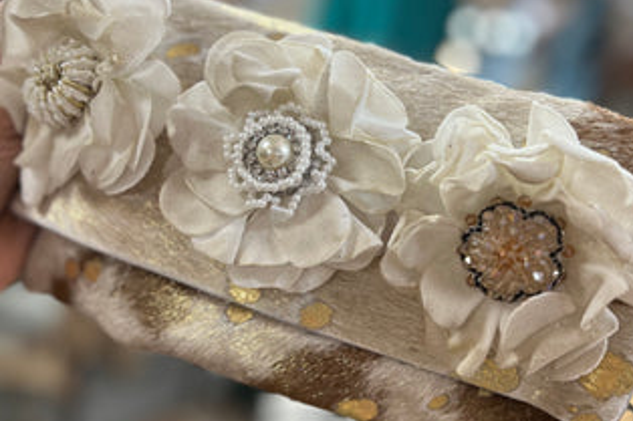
Q: So is the flower petal at (248, 73) further from the camera than 40 inches, would you say?
A: nope
Q: Compute the depth of the white fabric flower at (525, 244) in camera coordinates. In inches, please.
A: approx. 18.1 inches
Q: How far away does the point at (474, 139) sit from the point where this was shot, in inches?
A: approx. 18.3 inches
Q: Determine the distance from the point at (474, 139) to the flower petal at (248, 73). In inches, please.
A: approx. 3.0 inches
Q: dist the white fabric flower at (525, 244) to the beaded flower center at (279, 158), in inches?
A: approx. 3.2 inches
Q: For this image, determine the depth of the beaded flower center at (279, 158). In inches, please.
A: approx. 18.7 inches
